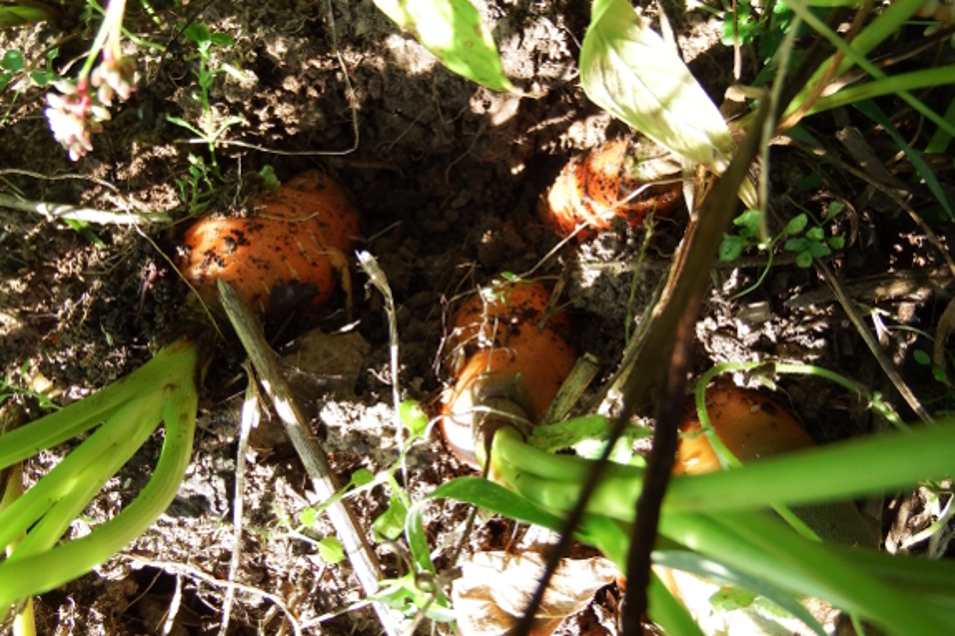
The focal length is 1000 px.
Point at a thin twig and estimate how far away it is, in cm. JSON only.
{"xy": [656, 475], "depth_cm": 21.0}
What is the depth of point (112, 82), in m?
0.298
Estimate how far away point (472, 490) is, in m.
0.287
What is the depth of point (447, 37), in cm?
29.7
